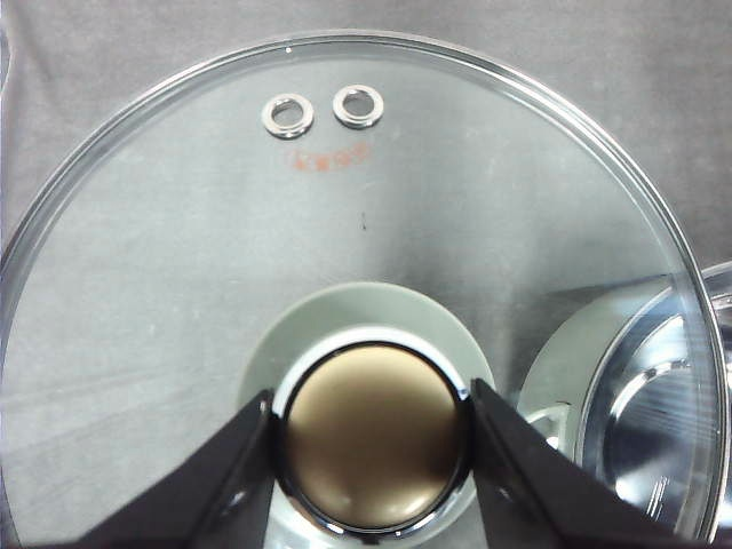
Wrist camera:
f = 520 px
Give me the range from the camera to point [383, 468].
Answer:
10.9cm.
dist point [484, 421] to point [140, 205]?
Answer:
43.0cm.
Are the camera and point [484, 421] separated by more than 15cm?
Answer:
No.
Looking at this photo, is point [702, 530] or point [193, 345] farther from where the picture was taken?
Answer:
Point [193, 345].
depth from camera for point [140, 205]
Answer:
45.6cm.
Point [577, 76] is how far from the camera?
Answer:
46.9cm.
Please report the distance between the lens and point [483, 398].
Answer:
11.4cm.
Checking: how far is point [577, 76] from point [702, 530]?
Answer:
40.8cm.
